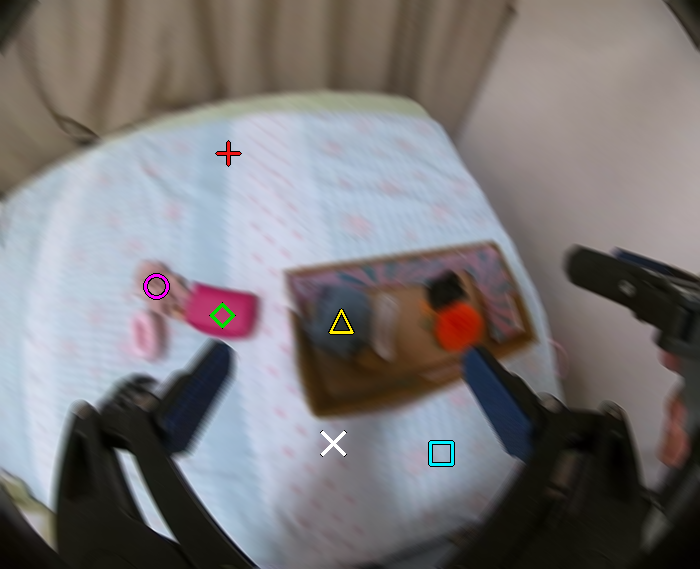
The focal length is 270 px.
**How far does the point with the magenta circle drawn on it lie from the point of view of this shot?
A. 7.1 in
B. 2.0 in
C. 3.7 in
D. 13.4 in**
D.

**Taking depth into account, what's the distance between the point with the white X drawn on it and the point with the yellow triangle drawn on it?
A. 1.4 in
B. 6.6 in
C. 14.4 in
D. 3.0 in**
B.

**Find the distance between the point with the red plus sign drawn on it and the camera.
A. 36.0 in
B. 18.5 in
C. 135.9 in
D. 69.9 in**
B.

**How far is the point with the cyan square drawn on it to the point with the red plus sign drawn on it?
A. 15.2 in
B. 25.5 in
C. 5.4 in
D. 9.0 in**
B.

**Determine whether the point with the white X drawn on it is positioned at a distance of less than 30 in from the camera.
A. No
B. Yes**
B.

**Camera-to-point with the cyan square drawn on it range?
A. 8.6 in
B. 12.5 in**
B.

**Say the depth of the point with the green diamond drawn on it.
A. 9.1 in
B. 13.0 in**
B.

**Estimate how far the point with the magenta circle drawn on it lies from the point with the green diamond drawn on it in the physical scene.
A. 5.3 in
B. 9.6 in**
A.

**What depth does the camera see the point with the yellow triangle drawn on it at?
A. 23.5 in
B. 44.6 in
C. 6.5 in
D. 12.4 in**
D.

